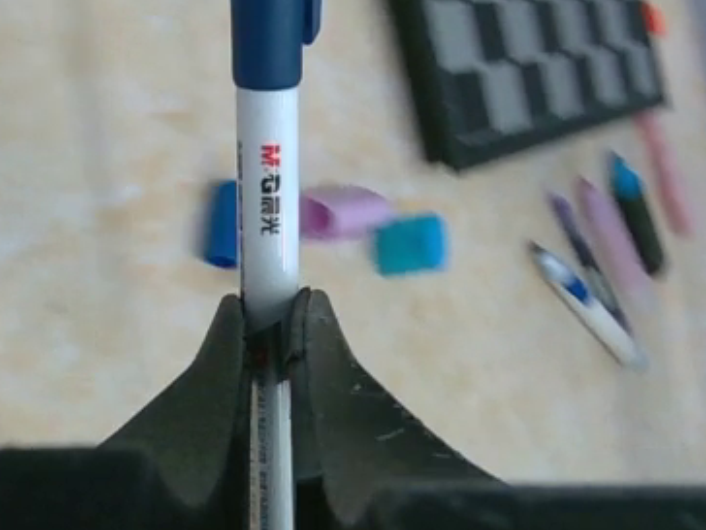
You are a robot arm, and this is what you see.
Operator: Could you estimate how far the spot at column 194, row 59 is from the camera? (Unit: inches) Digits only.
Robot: 12.5
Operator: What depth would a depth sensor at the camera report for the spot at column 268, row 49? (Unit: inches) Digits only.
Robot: 4.8
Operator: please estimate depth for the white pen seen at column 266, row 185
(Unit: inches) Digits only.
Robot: 5.1
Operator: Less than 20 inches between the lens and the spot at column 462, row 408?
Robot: Yes
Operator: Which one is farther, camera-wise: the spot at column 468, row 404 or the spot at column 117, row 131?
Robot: spot at column 468, row 404
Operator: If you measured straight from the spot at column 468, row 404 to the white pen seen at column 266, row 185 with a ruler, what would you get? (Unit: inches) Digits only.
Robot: 12.6
